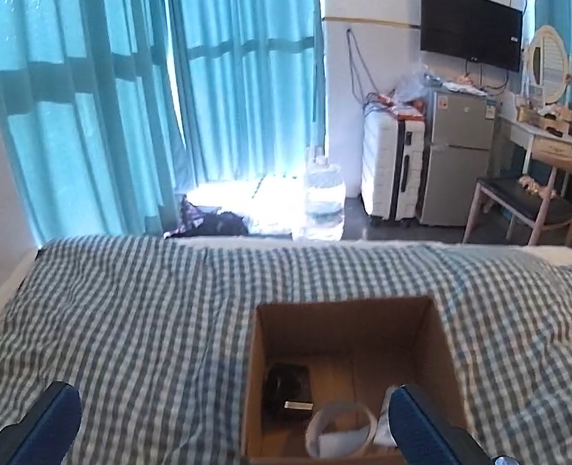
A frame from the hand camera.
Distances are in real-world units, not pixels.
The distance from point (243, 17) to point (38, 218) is 158.5 cm.
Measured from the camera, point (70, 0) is 90.6 cm away.
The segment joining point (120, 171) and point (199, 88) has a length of 90.9 cm.
